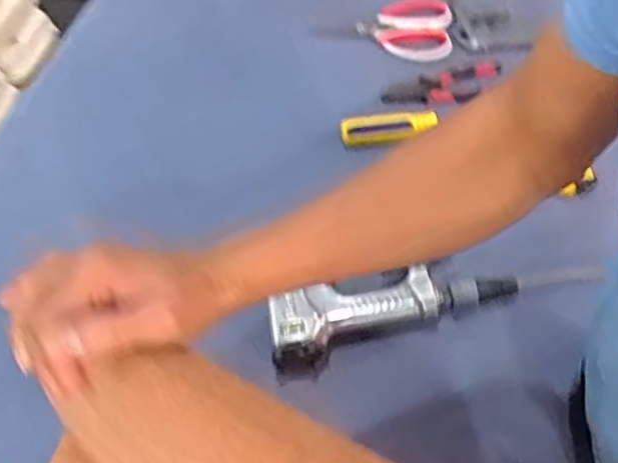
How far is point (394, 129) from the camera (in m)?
0.769
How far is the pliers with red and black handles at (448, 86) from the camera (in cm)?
82.6
